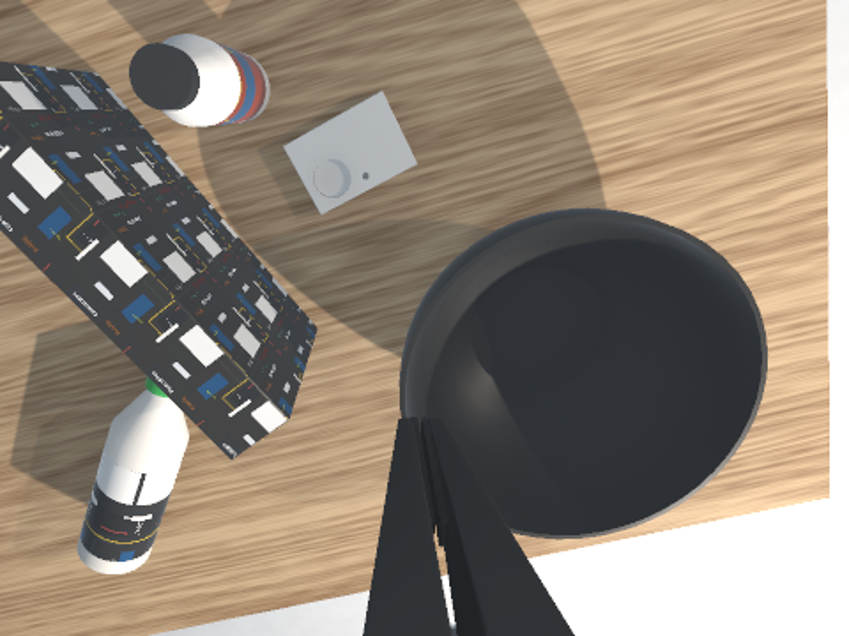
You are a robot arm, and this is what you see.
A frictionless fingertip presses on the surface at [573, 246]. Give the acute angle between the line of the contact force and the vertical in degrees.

Roughly 44°.

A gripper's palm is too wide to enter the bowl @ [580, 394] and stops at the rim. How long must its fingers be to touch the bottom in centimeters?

Roughly 10.9 centimeters.

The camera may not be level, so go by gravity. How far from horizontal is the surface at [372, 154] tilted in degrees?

Roughly 0°.

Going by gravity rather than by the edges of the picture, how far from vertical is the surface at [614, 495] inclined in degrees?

Roughly 8°.

